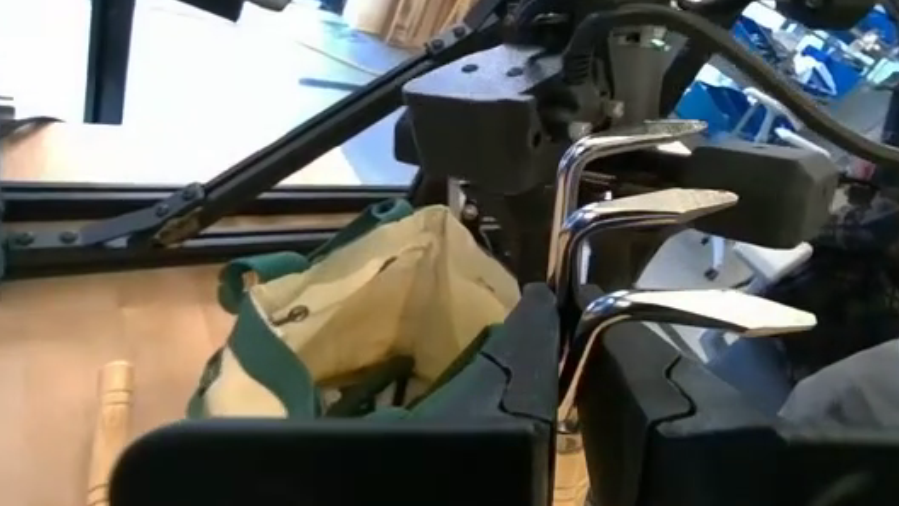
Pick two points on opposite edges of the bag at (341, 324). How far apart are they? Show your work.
Physical size ≈ 16.7 cm
Edges: (200, 381), (498, 263)
Size in the image = √((498 − 200)² + (381 − 263)²) = 321 px
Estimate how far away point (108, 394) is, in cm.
30.4
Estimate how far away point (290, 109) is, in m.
2.323
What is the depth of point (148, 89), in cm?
197.9
